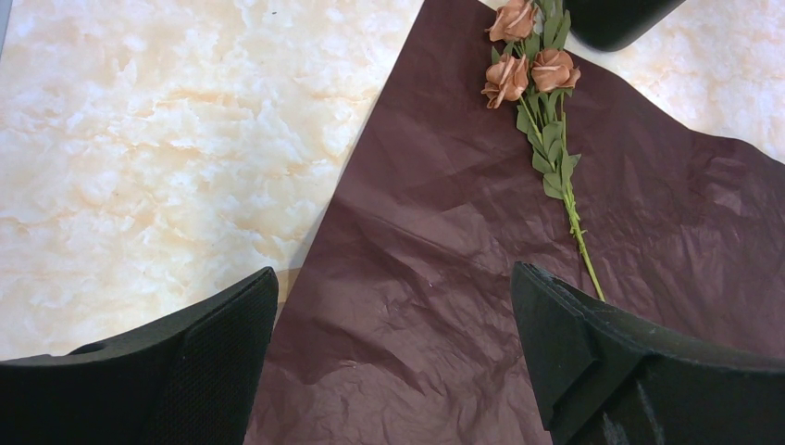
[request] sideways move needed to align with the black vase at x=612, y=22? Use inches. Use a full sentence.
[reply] Relative to the jaws, the side-to-side position of the black vase at x=612, y=22 is 8.7 in right.
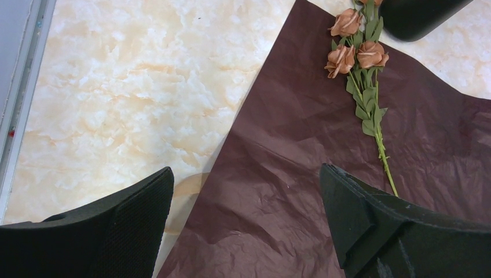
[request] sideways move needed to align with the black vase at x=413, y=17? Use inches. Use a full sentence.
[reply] Relative to the jaws, the side-to-side position of the black vase at x=413, y=17 is 10.2 in right.
